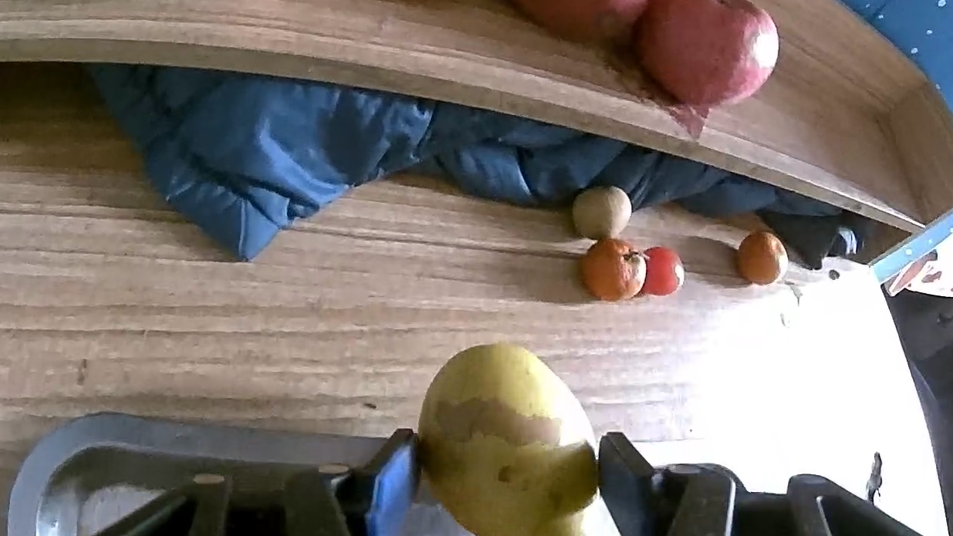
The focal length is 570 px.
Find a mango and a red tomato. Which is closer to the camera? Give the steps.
Mango: pixel (505, 438), depth ≈ 13.3 cm
Red tomato: pixel (664, 271), depth ≈ 27.4 cm
Depths: 13.3 < 27.4
Closer: mango
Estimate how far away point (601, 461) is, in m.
0.135
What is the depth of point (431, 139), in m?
0.227
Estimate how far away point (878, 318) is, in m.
0.394
